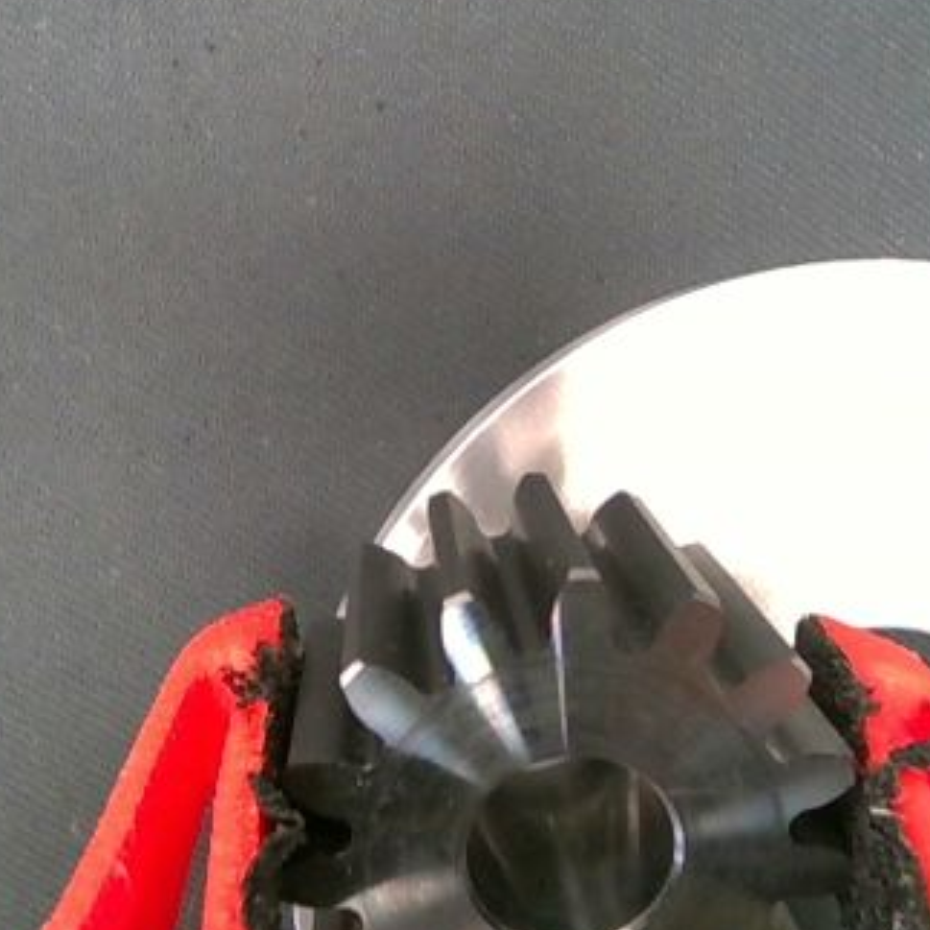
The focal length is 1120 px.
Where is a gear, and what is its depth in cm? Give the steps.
Pixel: (565, 752)
Edges: (286, 768), (850, 768)
Span in the image = 850 − 286 = 564 px
Physical span ≈ 4.0 cm
Depth = focal length × physical span ÷ span in the image = 1120 × 4.0 ÷ 564 = 7.9 cm
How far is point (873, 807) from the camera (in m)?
0.077
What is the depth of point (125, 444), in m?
0.134
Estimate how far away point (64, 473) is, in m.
0.134
